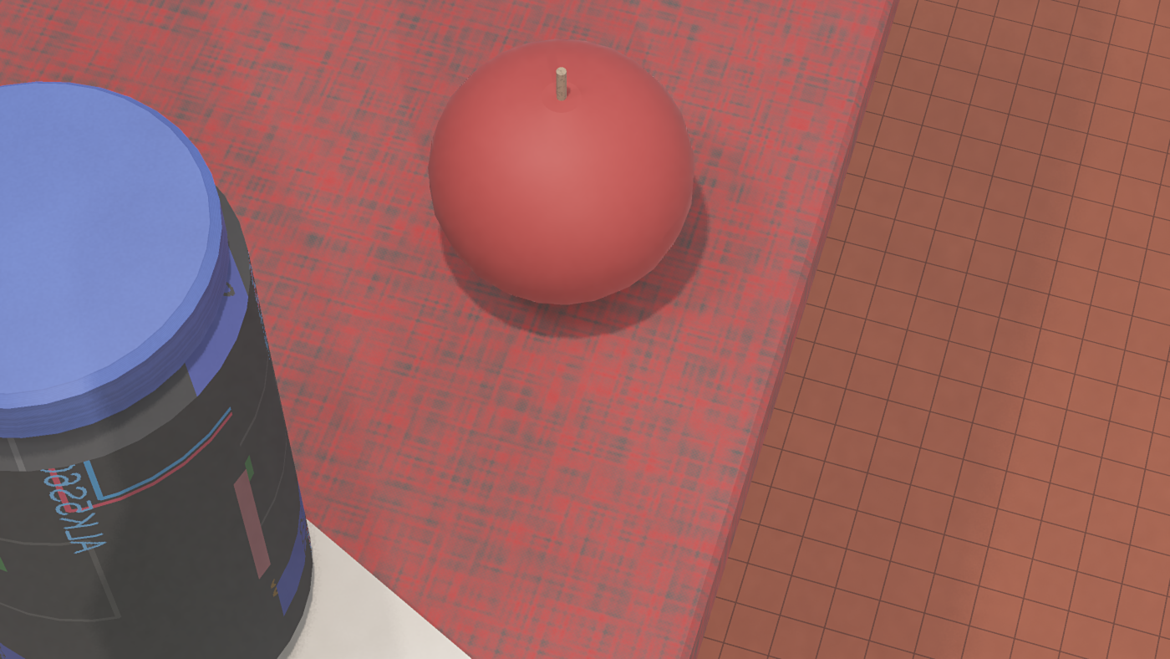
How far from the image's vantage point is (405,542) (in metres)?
0.561

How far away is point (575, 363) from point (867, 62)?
132mm

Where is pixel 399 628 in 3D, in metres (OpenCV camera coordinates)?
(-0.046, 0.073, 0.548)

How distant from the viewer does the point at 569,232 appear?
553mm

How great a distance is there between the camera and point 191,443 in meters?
0.437

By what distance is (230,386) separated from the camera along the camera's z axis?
439mm

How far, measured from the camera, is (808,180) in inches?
24.46

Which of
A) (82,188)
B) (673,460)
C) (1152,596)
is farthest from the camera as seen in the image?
(1152,596)

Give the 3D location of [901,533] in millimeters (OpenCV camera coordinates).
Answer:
(178, 115, 1259)

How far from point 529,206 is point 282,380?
0.283ft

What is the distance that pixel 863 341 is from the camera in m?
1.326

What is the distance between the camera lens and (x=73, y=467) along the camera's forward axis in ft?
1.377

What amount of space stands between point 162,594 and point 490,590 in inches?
4.13

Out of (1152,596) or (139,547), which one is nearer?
(139,547)

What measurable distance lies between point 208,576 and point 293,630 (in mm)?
64

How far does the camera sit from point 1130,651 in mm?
1222

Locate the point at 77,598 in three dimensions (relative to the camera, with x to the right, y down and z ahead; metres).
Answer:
(-0.106, 0.056, 0.466)

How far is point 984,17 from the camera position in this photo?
1.458 metres

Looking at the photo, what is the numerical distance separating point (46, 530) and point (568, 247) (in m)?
0.165

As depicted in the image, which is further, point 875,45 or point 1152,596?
point 1152,596

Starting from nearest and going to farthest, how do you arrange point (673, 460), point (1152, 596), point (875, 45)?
1. point (673, 460)
2. point (875, 45)
3. point (1152, 596)

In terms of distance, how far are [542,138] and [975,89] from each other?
3.016ft

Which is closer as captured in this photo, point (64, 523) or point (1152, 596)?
point (64, 523)
